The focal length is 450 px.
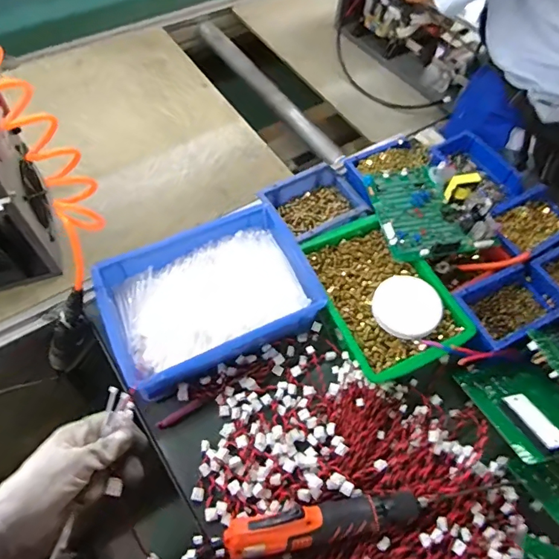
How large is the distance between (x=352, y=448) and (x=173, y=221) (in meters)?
0.495

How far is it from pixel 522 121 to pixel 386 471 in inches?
24.96

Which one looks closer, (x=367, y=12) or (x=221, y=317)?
(x=221, y=317)

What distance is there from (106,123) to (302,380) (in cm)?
66.0

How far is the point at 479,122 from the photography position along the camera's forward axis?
830 millimetres

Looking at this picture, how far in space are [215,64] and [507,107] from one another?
1.213 m

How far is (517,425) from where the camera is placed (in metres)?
0.568

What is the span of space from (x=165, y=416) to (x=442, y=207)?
1.759ft

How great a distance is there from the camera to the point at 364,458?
23.22 inches

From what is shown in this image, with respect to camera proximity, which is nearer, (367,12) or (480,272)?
(480,272)

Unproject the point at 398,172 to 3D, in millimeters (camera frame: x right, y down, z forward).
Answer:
(206, -184, 772)

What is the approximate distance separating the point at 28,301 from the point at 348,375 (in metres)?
0.512

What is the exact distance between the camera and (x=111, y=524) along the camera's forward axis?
1168mm

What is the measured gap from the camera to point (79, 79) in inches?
38.25

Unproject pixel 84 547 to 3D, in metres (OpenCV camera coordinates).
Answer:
(-0.497, 0.683, 1.136)

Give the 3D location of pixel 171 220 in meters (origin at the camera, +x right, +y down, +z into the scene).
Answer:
(-0.197, -0.109, 0.818)

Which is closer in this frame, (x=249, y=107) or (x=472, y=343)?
(x=472, y=343)

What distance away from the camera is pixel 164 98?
0.981m

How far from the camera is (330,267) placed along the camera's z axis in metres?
0.704

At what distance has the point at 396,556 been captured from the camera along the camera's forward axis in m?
0.524

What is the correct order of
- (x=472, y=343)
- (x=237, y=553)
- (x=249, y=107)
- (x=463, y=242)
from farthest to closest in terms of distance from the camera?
1. (x=249, y=107)
2. (x=463, y=242)
3. (x=472, y=343)
4. (x=237, y=553)

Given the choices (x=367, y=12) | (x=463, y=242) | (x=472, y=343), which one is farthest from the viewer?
(x=367, y=12)

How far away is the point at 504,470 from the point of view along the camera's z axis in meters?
0.592
